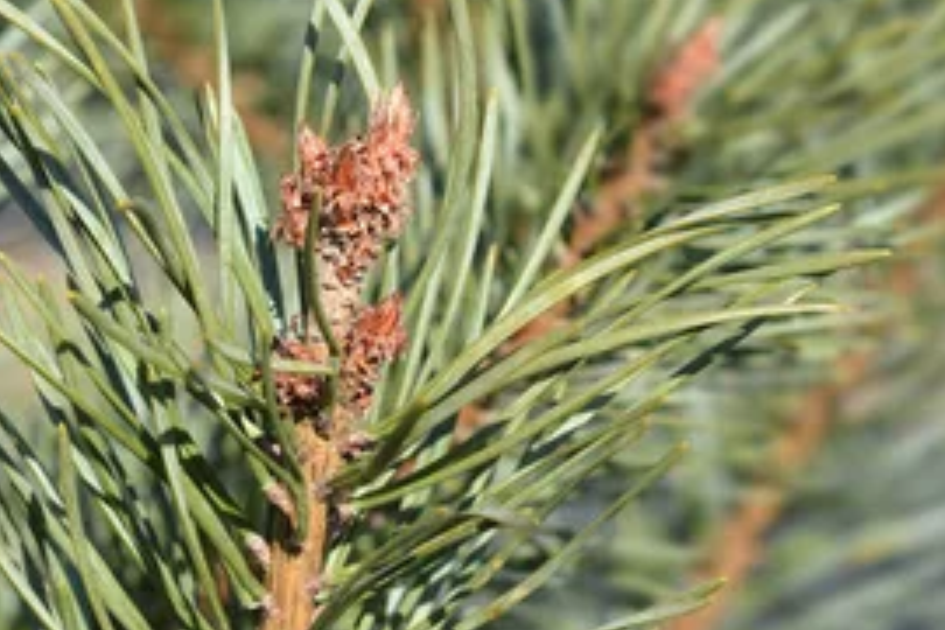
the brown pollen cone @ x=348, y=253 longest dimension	0.9 inches
